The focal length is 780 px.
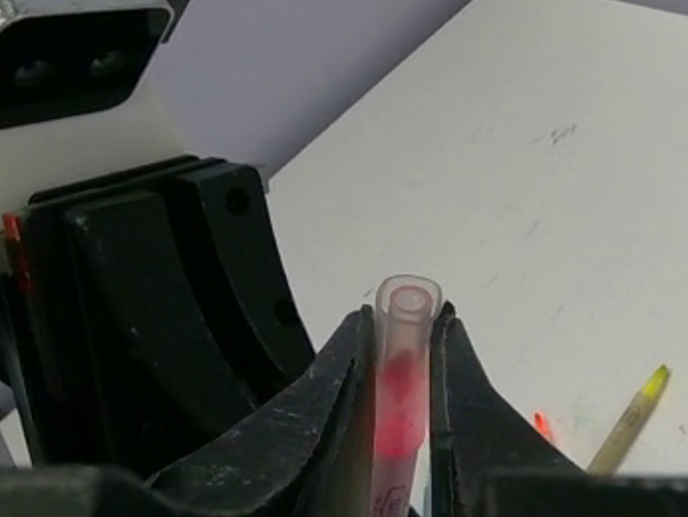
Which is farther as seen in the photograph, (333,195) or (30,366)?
(333,195)

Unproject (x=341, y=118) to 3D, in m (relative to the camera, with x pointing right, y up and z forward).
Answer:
(-0.002, 0.149, 0.831)

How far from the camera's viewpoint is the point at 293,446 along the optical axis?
8.8 cm

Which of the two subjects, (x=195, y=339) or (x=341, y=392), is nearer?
(x=341, y=392)

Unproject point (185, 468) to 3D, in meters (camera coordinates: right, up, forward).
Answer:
(-0.016, -0.021, 0.083)

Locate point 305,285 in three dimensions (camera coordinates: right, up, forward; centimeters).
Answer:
(-3.2, -2.3, 69.4)

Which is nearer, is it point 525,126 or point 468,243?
point 468,243

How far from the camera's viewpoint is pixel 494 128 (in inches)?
27.93

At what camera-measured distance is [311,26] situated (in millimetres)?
813

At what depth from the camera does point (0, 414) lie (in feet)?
2.588

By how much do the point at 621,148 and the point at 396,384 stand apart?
1.739ft

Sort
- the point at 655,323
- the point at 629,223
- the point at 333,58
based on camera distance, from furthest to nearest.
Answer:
the point at 333,58
the point at 629,223
the point at 655,323

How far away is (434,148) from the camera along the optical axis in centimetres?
73.1

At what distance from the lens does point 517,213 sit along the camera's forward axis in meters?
0.629

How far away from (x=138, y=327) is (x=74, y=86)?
6.0 cm

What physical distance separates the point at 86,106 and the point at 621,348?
1.334ft

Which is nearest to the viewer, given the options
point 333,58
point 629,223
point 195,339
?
point 195,339

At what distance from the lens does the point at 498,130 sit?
27.73 inches

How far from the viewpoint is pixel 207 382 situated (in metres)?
0.194

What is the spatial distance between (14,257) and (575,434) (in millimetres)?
383

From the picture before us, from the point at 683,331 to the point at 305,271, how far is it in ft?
1.096

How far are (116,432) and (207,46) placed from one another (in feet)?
2.021

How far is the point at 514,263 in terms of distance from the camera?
1.963 ft
